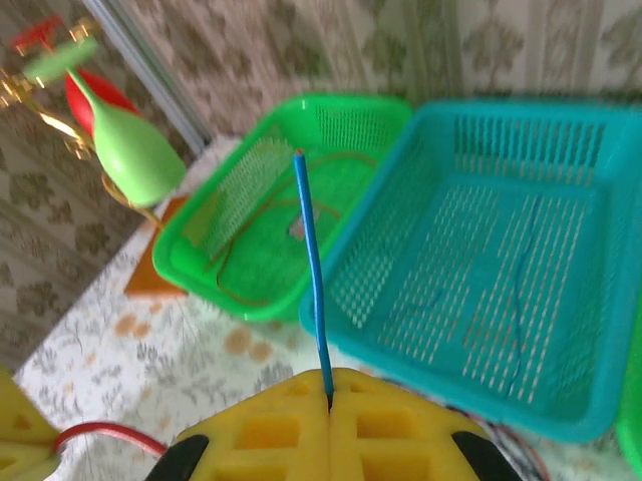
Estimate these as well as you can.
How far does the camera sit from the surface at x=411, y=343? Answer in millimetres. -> Roughly 437 mm.
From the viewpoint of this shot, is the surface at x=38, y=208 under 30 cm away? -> No.
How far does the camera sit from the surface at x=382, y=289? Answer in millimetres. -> Roughly 477 mm.
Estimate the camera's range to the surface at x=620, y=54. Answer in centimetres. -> Roughly 40.5 cm.
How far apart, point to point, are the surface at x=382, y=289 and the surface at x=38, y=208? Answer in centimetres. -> Roughly 61.7 cm.
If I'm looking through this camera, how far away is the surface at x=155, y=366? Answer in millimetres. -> Roughly 542 mm.
